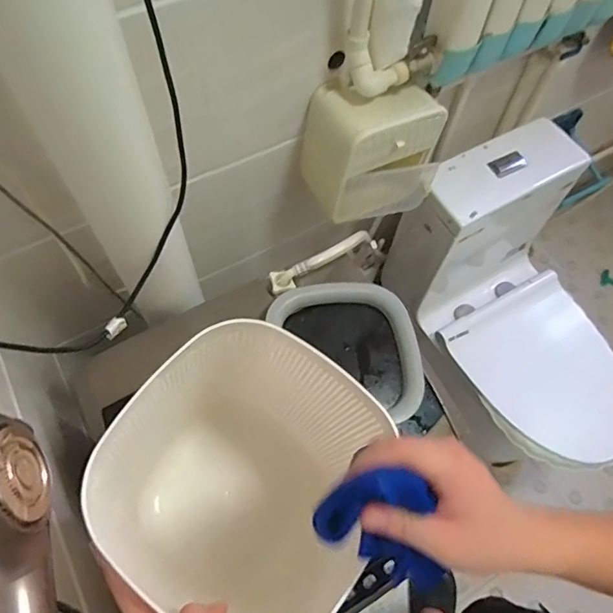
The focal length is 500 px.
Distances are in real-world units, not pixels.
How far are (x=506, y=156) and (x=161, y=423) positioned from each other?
86.8 cm

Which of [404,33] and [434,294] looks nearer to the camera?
[404,33]

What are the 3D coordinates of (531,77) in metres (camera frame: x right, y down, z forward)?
(0.500, -0.509, 1.113)

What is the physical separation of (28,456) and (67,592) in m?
0.279

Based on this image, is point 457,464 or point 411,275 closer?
point 457,464

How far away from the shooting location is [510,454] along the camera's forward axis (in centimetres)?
143.4

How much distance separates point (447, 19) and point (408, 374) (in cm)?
53.2

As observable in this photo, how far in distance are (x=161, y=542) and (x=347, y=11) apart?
2.416 ft

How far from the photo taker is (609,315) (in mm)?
1757

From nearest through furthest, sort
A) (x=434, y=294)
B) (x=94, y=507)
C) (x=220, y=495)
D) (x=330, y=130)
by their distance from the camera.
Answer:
(x=94, y=507)
(x=220, y=495)
(x=330, y=130)
(x=434, y=294)

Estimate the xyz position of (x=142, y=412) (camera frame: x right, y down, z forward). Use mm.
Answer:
(-200, 129, 611)

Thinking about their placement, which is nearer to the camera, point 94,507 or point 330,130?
point 94,507

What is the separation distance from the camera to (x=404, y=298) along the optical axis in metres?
1.409

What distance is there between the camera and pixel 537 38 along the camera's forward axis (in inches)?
34.08

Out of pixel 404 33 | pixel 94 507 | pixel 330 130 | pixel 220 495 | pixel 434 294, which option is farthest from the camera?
pixel 434 294

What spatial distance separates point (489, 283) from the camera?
1408 millimetres

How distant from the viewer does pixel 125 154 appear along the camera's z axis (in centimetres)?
55.3

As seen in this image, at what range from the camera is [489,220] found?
133.8 centimetres

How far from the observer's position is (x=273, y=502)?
0.635 metres

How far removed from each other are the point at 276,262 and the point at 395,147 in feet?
1.504

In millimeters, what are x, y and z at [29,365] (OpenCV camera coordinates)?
(-429, 92, 774)

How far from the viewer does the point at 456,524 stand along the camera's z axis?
1.064ft

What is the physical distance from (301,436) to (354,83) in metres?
0.546
